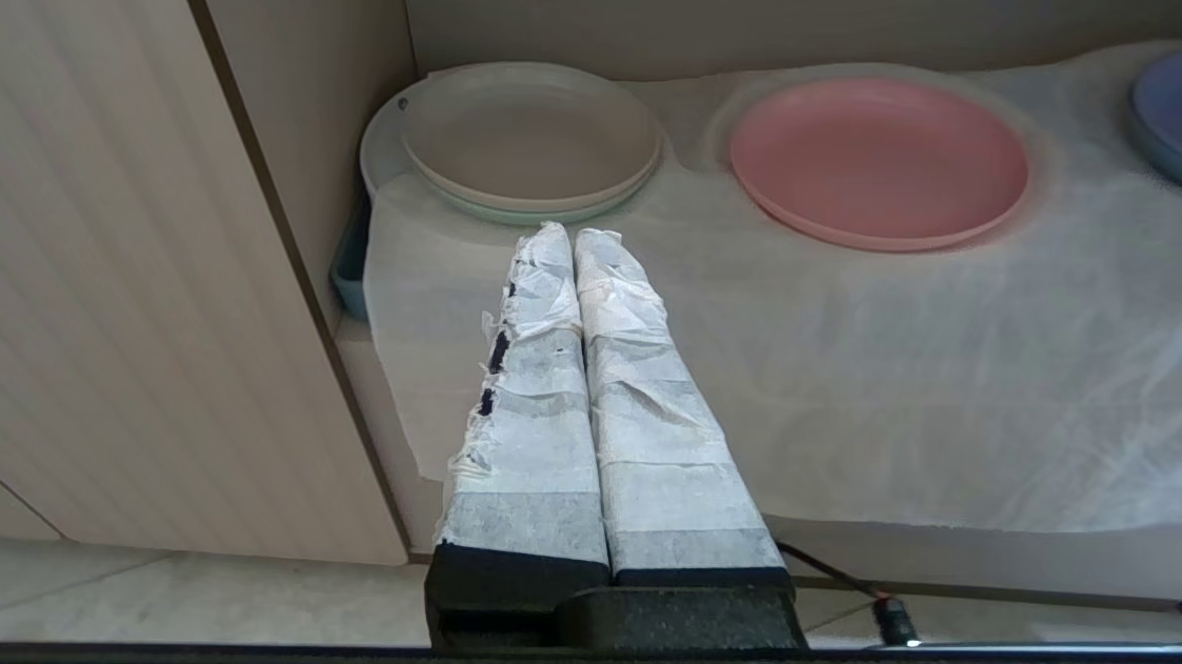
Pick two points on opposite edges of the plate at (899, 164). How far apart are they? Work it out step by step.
Real size ≈ 19.2 cm
Edge pixels: (732, 164), (1028, 164)
Size in pixels = 1028 − 732 = 296 px
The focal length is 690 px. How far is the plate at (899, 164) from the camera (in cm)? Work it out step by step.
Depth = focal length × real size / size in pixels = 690 × 19.2 / 296 = 44.8 cm
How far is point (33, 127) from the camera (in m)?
0.335
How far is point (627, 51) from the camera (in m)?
0.654
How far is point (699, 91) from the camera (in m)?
0.592
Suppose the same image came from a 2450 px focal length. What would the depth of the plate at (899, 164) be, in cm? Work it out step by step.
Depth = focal length × real size / size in pixels = 2450 × 19.2 / 296 = 158.9 cm
